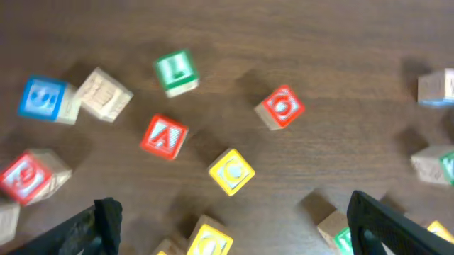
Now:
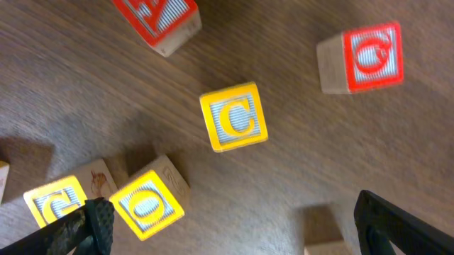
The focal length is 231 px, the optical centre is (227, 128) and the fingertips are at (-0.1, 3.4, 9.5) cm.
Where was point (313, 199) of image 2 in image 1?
[303, 193]
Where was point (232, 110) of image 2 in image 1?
[229, 169]
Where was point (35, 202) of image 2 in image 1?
out of view
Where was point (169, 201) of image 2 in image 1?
[221, 238]
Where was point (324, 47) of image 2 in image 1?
[258, 109]
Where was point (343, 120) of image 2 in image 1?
[292, 138]
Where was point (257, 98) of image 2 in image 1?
[238, 156]
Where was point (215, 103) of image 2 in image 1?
[219, 170]
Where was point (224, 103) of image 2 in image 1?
[223, 167]
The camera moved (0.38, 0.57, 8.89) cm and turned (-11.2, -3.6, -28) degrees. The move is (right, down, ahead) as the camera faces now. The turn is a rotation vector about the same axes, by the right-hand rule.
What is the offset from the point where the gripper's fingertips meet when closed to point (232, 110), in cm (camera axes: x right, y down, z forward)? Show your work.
Same point in image 1: (229, 169)
Lens distortion: small, but there's too little parallax to triangulate reliably
Depth by eye ≈ 11.7 cm
Right of the camera = (x - centre x) * depth / focal length = (232 - 227) * 11.7 / 231 = 0.3 cm
Down from the camera = (y - centre y) * depth / focal length = (110 - 128) * 11.7 / 231 = -0.9 cm
Offset = (right, down, depth) - fingertips = (0.3, -0.9, 11.7) - (-0.1, 3.4, 9.5) = (0.4, -4.3, 2.2) cm
Is that point where the fingertips would close? no
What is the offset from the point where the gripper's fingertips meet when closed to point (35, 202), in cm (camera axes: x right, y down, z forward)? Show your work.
Same point in image 1: out of view, so can't triangulate
Depth by eye ≈ 12.2 cm
Right of the camera ≈ -10.3 cm
Down from the camera ≈ 4.0 cm
Offset = (right, down, depth) - fingertips = (-10.3, 4.0, 12.2) - (-0.1, 3.4, 9.5) = (-10.2, 0.6, 2.7) cm
Is that point where the fingertips would close? no
